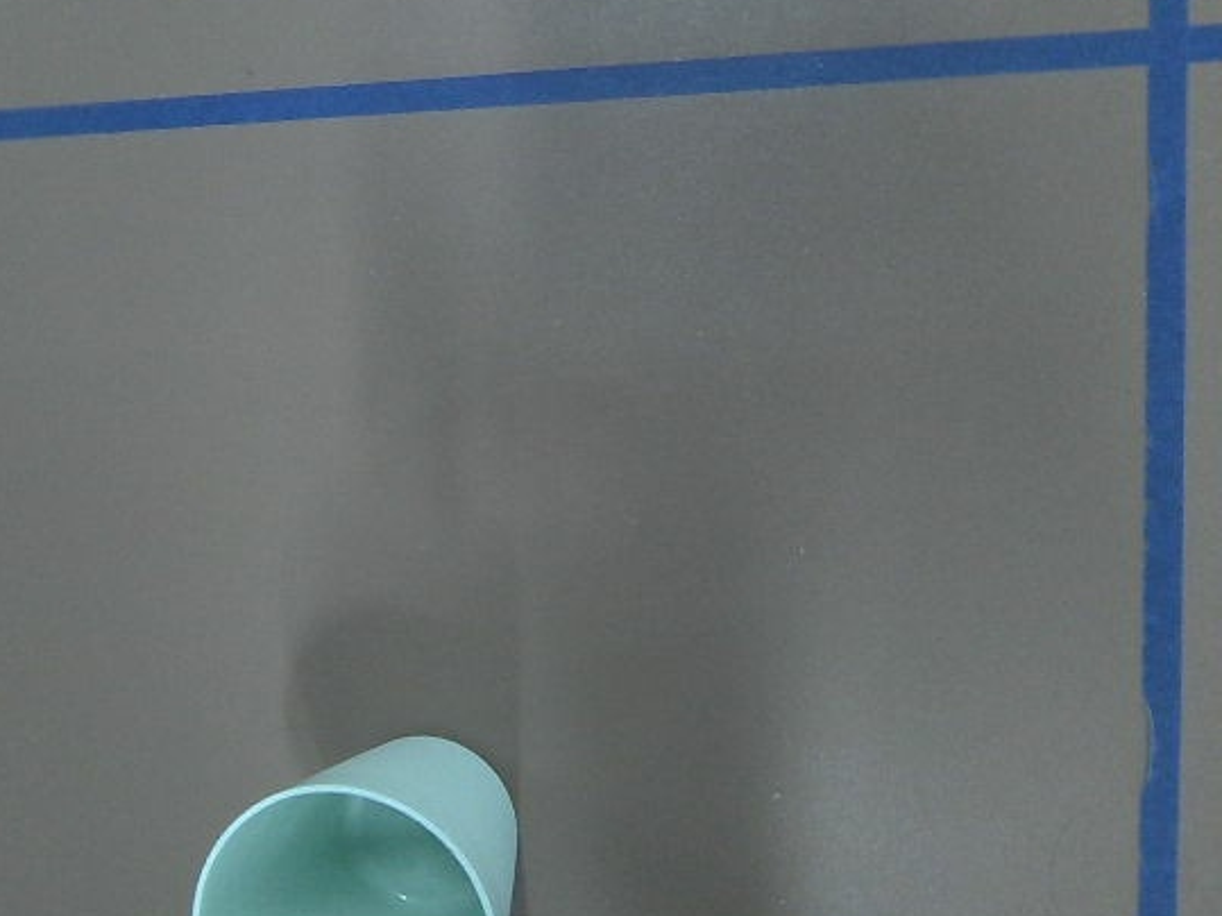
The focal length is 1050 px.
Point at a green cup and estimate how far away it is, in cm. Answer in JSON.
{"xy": [352, 898], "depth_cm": 32.2}
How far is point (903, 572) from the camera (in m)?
0.304
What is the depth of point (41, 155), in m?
0.354
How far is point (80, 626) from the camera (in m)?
0.354
